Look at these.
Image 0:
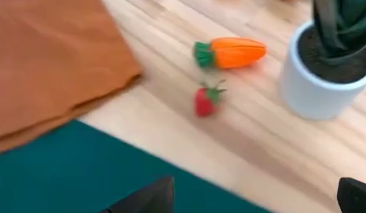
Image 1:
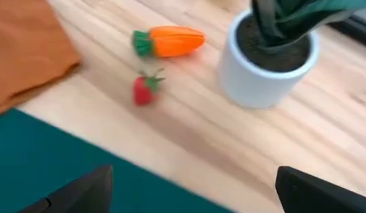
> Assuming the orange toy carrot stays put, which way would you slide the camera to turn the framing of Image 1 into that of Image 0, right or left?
Left.
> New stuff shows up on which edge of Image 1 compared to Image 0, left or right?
Right.
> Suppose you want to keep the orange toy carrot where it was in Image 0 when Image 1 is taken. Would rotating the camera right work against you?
Yes.
